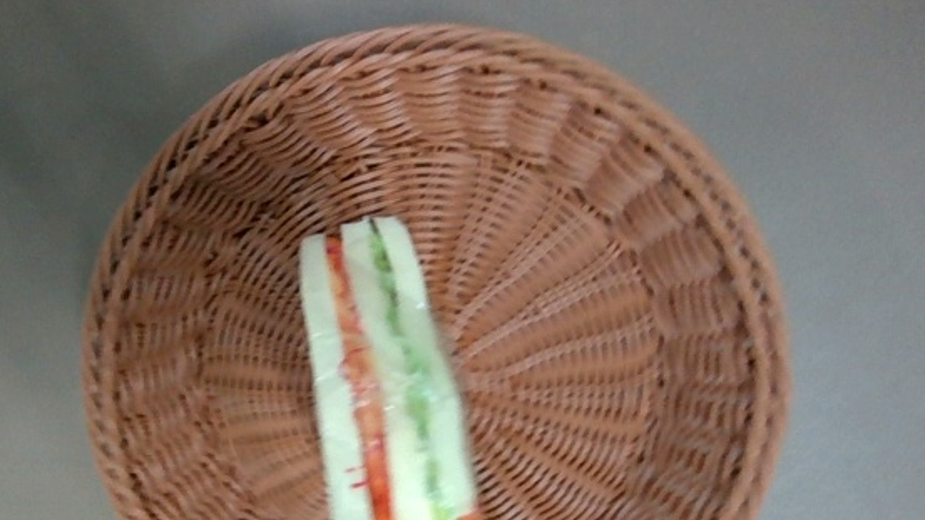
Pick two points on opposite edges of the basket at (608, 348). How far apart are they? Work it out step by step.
Real size ≈ 29.0 cm
Opposite edges: (106, 483), (760, 234)
Size in pixels = √((760 - 106)² + (483 - 234)²) = 700 px
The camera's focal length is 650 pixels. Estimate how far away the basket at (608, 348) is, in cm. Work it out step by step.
Distance from the camera = focal length · real size / size in pixels = 650 · 29.0 / 700 = 26.9 cm
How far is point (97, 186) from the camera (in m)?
0.32
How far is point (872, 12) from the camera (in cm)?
27.5
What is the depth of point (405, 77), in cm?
25.7
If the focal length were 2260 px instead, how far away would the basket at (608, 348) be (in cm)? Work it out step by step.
Distance from the camera = focal length · real size / size in pixels = 2260 · 29.0 / 700 = 93.6 cm
